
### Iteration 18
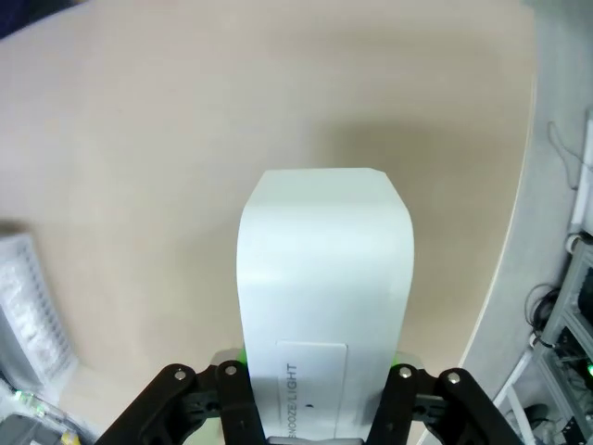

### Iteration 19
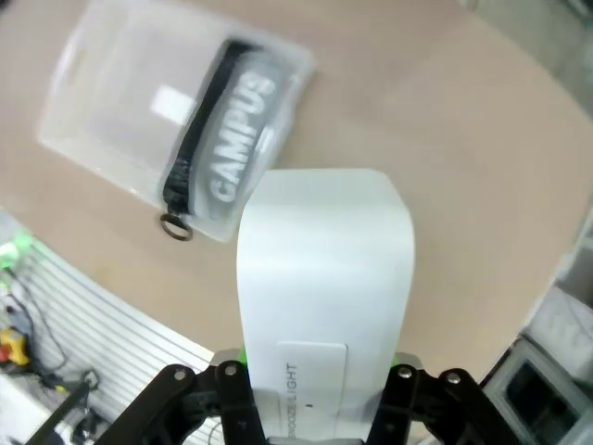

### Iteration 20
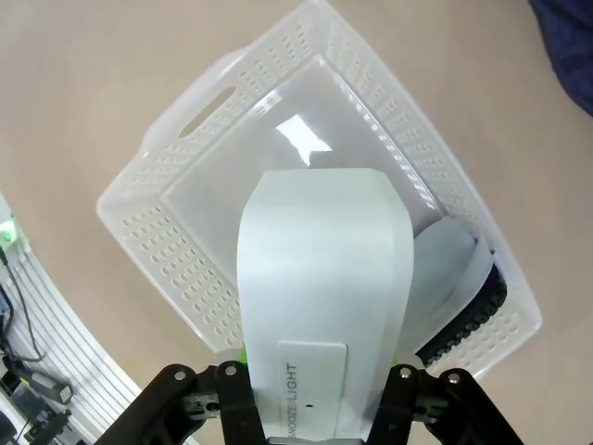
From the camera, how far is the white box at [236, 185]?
279 mm
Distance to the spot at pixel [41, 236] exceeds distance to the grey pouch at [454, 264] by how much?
101 mm
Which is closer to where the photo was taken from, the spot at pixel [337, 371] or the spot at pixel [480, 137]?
the spot at pixel [337, 371]
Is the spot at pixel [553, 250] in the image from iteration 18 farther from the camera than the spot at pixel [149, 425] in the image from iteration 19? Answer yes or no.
yes
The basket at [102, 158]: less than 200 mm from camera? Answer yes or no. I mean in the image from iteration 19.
no
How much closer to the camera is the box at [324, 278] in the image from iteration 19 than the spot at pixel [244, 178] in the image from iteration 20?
190 mm
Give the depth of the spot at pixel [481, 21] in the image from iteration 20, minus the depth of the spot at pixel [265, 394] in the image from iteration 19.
122 mm
